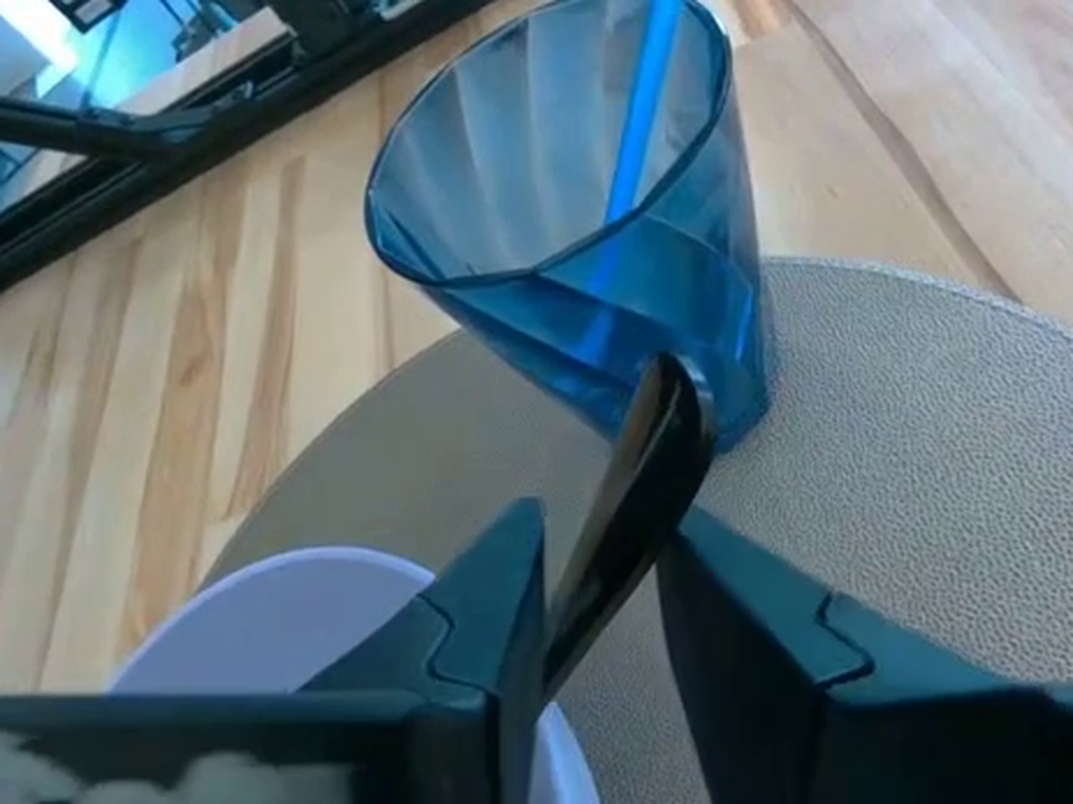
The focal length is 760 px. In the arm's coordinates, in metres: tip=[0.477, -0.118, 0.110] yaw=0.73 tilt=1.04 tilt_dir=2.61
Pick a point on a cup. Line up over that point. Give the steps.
Cup: pixel (580, 290)
Going straight down, the gripper lands at: (616, 535)
Gap right in the image ≈ -0.007 m
Gap up in the image ≈ 0.057 m
Image right, in the arm's axes = (cos(yaw), sin(yaw)) = (cos(0.73), sin(0.73)) = (0.745, 0.667)
Image up, in the arm's axes = (-sin(yaw), cos(yaw)) = (-0.667, 0.745)
Move = gap right × image right + gap up × image up = -0.007 × (0.745, 0.667) + 0.057 × (-0.667, 0.745) = (-0.043, 0.038) m
Target = tip + move = (0.477, -0.118) + (-0.043, 0.038) = (0.434, -0.080) m
Distance to move = √((-0.043)² + 0.038²) = 0.057 m
Lined up before moving (within 0.02 m)? 0.057 ≥ 0.02, so no
